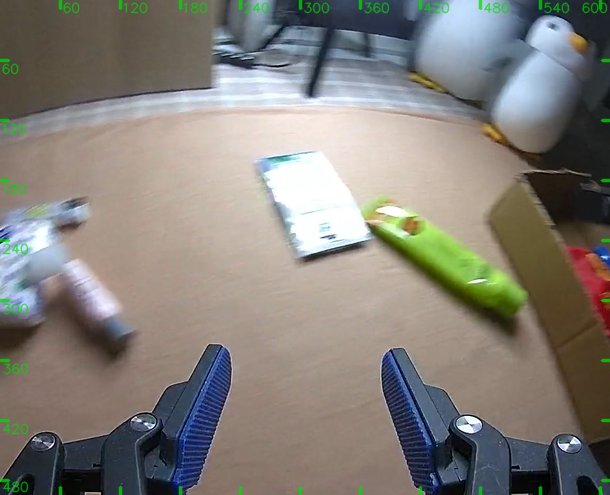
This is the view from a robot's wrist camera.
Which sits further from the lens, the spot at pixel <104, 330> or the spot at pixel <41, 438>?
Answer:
the spot at pixel <104, 330>
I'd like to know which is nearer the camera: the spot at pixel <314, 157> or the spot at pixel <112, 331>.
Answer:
the spot at pixel <112, 331>
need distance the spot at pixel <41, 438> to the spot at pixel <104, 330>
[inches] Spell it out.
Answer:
six inches
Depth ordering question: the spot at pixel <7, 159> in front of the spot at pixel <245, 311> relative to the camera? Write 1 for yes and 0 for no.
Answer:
0
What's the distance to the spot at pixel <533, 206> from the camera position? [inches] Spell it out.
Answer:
ten inches
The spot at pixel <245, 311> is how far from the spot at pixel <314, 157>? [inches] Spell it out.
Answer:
six inches
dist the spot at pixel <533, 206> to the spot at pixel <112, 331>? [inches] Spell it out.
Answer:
thirteen inches
